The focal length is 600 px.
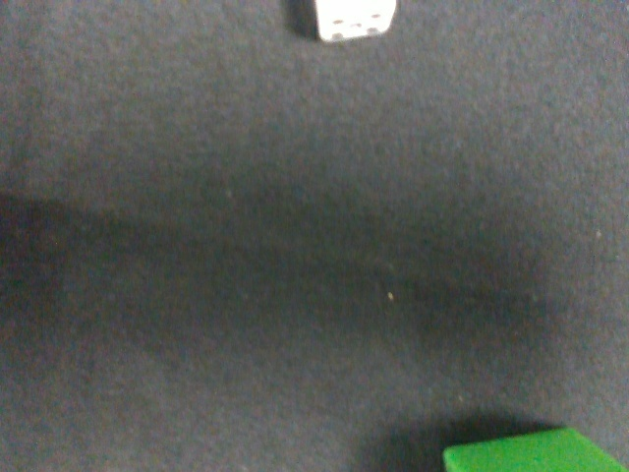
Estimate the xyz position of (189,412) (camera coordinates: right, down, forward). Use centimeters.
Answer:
(-3.1, 4.3, 14.6)

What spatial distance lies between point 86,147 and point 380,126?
72mm

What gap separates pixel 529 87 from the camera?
14.4 cm

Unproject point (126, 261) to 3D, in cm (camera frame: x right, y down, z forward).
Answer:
(-4.6, 0.6, 14.6)

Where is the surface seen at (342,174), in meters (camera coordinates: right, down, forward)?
(0.007, -0.015, 0.145)

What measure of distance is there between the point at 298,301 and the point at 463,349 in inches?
1.63

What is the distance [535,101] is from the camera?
144 mm

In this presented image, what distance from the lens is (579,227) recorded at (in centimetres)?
14.3

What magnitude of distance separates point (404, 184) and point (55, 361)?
0.311 ft

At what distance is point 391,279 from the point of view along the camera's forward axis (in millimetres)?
144

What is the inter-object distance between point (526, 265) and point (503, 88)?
4.3 centimetres

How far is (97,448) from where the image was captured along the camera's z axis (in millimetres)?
146

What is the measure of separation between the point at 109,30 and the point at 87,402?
0.090 meters

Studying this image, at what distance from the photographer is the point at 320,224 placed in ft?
0.475

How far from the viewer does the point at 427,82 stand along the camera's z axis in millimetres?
144

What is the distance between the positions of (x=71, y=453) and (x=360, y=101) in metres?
0.110

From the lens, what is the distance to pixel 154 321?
0.146 meters

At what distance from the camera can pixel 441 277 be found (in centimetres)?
14.4
